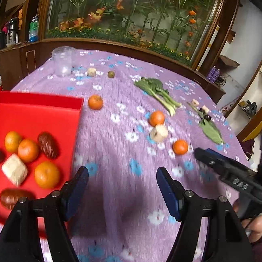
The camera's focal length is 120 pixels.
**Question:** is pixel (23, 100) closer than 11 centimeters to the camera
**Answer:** no

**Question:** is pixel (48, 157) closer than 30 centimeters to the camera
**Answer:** yes

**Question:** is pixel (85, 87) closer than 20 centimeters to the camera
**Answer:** no

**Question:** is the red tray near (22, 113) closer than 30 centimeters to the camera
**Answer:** yes

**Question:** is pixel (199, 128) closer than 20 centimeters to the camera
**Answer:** no

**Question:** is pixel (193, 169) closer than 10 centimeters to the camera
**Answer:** no

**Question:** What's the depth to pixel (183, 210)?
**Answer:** About 6.1 centimeters.

